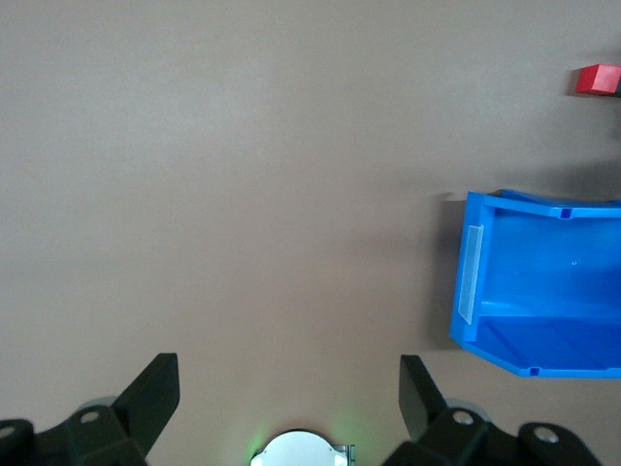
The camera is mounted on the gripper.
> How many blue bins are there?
One.
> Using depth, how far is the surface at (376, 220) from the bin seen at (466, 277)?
162 millimeters
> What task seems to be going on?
The gripper seems to be getting ready to pick up an object and put it in a container.
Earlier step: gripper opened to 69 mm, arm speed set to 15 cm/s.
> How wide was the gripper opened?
69 mm.
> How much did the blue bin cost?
Can't tell from the photo.
